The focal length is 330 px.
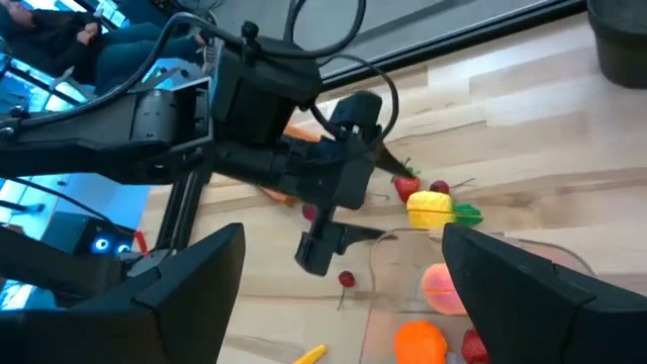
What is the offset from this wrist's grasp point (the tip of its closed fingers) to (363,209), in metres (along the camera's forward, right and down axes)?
(0.347, 0.047, 0.021)

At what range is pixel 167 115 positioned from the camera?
255 millimetres

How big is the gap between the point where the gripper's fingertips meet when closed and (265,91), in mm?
155

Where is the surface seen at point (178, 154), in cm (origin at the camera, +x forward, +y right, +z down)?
(24.8, -10.9, -2.0)

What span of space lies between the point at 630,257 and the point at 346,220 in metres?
0.30

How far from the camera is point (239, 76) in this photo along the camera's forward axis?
0.740 feet

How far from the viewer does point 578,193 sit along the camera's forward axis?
33.3cm

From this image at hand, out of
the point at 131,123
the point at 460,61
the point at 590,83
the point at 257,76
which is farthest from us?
the point at 460,61

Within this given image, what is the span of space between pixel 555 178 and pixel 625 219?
6.8 cm

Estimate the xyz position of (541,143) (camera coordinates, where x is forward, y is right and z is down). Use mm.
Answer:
(370, 249, -43)

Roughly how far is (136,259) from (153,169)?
1.405 ft

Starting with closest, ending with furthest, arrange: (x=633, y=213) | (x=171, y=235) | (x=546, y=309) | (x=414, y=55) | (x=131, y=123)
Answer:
1. (x=546, y=309)
2. (x=131, y=123)
3. (x=633, y=213)
4. (x=414, y=55)
5. (x=171, y=235)

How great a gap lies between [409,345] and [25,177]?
1.223 ft

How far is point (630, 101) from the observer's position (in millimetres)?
341

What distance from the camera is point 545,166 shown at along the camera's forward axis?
359 mm

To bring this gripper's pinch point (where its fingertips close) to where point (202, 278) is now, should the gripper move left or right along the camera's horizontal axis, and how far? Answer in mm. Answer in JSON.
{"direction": "left", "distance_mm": 37}

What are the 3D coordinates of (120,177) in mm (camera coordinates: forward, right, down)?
(263, -162, -3)

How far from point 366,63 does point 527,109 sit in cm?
24.6

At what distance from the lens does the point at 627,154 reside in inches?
12.79

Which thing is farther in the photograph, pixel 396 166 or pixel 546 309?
pixel 396 166

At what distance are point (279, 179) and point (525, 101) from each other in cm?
31.9

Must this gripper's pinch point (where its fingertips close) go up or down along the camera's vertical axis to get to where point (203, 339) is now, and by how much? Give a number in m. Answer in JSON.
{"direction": "down", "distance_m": 0.018}

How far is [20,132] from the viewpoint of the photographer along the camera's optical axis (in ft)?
0.80

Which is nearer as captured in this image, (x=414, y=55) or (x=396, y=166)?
(x=396, y=166)

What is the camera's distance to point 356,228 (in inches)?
12.95

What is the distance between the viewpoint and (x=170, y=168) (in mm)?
257

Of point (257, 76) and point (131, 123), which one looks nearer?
point (257, 76)
